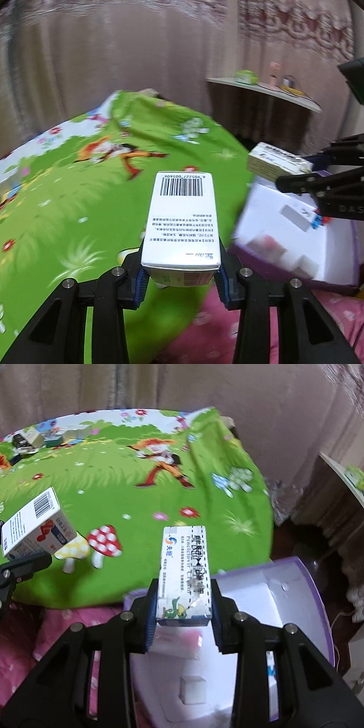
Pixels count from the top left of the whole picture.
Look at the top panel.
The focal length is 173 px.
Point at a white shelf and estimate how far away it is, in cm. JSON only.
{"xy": [265, 89], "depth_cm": 73.3}
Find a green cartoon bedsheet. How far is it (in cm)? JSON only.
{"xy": [72, 196], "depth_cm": 28.6}
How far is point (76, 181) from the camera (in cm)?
31.9
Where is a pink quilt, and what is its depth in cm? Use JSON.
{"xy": [211, 331], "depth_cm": 15.8}
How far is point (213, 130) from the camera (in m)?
0.399
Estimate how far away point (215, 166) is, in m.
0.337
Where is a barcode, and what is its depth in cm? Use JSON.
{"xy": [182, 186], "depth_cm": 10.8}
